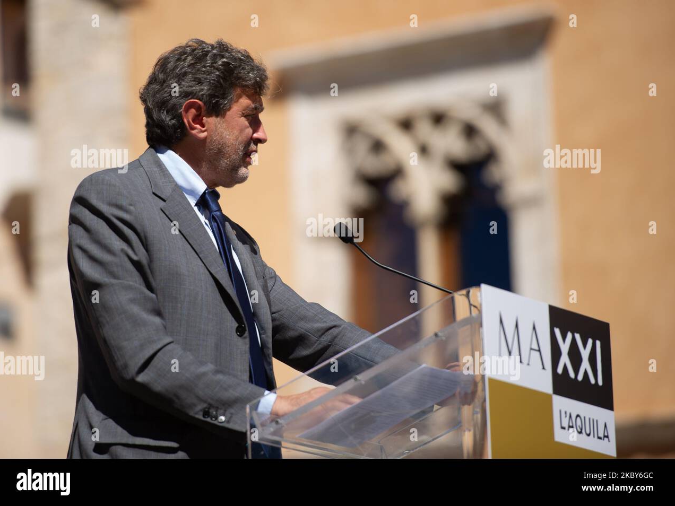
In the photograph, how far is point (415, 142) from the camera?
15.5 meters

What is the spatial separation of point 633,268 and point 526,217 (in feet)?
3.17

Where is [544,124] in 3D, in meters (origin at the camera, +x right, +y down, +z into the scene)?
(1.20, -0.74, 14.58)

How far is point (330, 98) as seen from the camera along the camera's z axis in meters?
15.9

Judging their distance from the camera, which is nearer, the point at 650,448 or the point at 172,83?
the point at 172,83

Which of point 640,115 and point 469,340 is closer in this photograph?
point 469,340

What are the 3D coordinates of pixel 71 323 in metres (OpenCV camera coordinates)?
(-1.74, 0.46, 16.42)

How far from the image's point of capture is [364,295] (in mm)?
15688

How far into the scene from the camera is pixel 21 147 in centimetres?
2098

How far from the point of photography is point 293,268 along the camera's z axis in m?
15.4

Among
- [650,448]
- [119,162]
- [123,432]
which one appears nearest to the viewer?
[123,432]

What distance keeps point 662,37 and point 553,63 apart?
846 mm

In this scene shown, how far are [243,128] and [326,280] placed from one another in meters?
10.2

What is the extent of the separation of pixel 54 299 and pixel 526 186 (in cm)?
371

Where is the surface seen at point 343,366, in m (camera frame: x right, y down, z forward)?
(0.01, 0.21, 4.70)

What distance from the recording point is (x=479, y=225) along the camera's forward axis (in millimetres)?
15251

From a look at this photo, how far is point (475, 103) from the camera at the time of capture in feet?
49.9

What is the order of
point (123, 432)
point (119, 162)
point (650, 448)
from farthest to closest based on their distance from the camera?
1. point (119, 162)
2. point (650, 448)
3. point (123, 432)

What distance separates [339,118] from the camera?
52.3ft

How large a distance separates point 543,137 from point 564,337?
9683mm

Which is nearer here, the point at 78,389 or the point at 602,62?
the point at 78,389

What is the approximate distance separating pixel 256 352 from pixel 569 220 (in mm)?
9318

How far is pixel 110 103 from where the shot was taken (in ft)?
56.1
